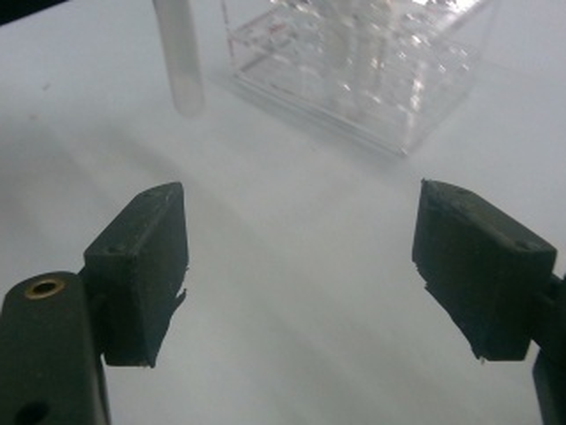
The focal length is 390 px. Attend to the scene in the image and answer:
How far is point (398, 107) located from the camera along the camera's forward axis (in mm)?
221

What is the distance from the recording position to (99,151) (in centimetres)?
25.7

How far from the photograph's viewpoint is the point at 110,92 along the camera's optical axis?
0.982 ft

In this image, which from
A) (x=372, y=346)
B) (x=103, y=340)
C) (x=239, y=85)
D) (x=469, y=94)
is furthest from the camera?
(x=239, y=85)

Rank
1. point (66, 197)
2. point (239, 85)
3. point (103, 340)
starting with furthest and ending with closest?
point (239, 85) → point (66, 197) → point (103, 340)

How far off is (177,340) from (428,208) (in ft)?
0.415

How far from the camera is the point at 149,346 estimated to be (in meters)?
0.074

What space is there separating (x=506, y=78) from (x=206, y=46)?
0.785ft

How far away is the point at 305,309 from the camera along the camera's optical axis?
6.96 inches

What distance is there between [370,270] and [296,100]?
145 mm

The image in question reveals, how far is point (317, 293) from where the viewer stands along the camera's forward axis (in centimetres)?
18.1

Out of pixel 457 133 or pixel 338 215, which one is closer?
pixel 338 215

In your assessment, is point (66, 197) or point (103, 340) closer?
point (103, 340)

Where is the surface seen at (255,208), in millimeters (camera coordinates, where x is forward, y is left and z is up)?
(216, 15, 2)

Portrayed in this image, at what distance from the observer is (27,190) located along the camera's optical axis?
0.238 m

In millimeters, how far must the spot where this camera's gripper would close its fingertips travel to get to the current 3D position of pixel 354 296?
79

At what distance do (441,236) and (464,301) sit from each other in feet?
0.053

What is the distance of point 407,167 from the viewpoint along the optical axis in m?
0.228

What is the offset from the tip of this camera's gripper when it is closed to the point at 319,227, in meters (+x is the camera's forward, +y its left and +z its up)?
(0.092, -0.013, -0.002)

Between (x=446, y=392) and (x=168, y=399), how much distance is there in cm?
11.1

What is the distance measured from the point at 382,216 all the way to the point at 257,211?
0.068 meters

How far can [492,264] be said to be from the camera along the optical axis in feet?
0.247

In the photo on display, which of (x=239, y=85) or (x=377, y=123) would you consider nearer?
(x=377, y=123)

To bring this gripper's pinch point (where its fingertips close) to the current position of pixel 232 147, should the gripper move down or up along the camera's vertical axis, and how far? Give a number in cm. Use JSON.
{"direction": "up", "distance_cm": 4.8}

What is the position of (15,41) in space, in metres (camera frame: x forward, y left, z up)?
(0.367, 0.262, 0.167)

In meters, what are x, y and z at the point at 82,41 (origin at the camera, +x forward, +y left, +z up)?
(0.358, 0.190, 0.162)

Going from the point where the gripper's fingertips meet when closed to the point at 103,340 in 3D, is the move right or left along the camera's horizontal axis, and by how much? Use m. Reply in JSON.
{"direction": "left", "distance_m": 0.040}
